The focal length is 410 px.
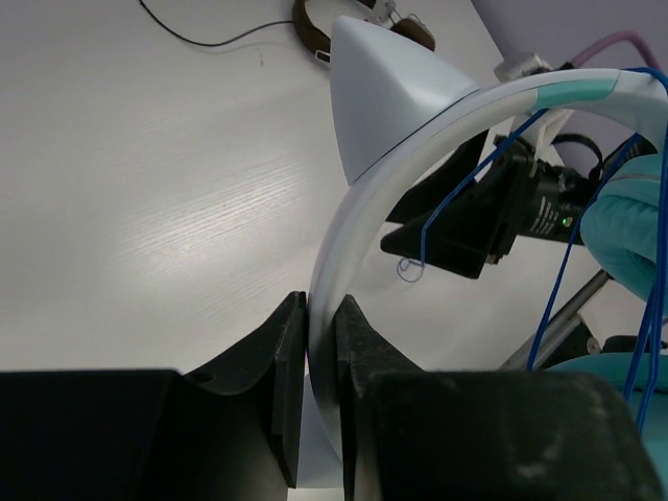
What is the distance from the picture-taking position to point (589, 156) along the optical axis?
70.4cm

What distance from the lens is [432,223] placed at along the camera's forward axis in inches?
12.46

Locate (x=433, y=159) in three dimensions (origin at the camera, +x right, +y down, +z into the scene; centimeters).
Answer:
(2.7, -2.7, 11.5)

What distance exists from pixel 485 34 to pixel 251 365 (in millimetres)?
816

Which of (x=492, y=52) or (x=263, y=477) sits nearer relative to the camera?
(x=263, y=477)

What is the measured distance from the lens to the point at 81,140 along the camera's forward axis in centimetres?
40.6

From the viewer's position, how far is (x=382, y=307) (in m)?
0.506

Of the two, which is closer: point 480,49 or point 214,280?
point 214,280

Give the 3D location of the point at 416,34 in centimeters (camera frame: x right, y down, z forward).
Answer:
(10.8, -29.8, 54.6)

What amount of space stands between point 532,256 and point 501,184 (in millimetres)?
405

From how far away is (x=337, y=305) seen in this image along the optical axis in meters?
0.122

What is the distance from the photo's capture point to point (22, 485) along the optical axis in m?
0.029

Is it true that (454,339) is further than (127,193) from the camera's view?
Yes

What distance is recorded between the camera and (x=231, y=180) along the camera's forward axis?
0.462 metres

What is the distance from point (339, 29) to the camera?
12.5 cm

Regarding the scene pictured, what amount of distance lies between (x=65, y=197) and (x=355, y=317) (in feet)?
1.268

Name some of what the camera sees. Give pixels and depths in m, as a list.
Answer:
- headband (418, 136): 0.113 m

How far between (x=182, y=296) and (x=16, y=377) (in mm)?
399
